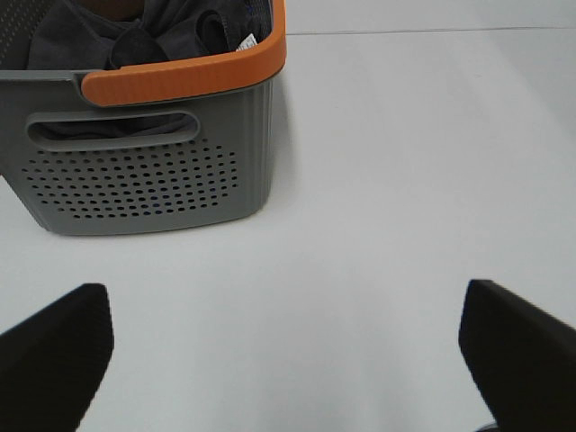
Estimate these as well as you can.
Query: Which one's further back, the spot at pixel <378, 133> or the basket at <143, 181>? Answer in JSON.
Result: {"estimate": "spot at pixel <378, 133>"}
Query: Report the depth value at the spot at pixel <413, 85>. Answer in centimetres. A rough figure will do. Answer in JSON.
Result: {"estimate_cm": 62}
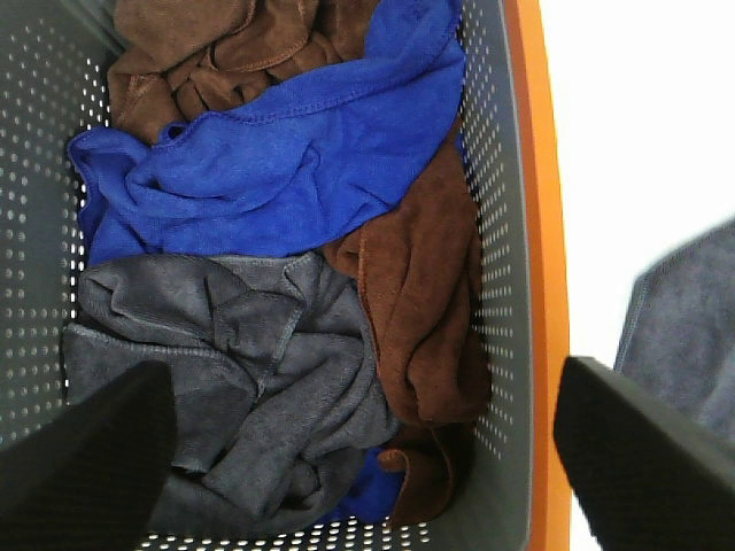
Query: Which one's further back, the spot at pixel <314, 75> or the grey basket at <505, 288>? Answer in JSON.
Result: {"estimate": "spot at pixel <314, 75>"}
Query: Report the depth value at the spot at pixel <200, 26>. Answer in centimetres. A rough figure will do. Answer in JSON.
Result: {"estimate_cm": 37}
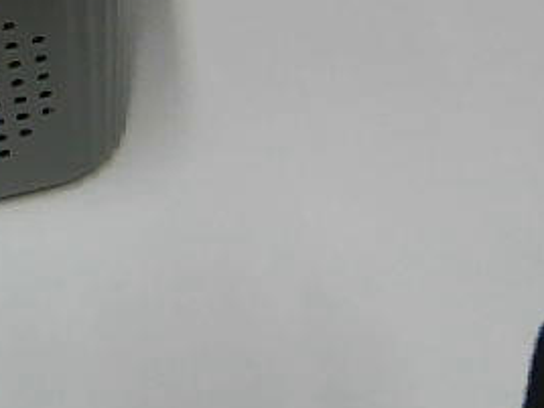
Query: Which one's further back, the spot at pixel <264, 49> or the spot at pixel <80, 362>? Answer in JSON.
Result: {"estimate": "spot at pixel <264, 49>"}
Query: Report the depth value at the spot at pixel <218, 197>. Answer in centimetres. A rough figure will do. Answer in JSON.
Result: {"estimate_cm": 46}
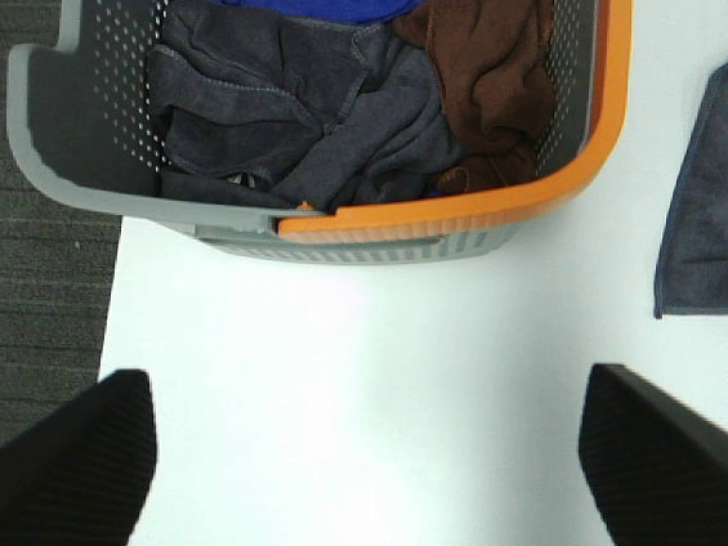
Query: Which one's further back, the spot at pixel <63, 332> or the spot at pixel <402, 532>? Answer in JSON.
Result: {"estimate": "spot at pixel <63, 332>"}
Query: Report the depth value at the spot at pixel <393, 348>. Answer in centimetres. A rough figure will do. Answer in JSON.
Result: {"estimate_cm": 44}
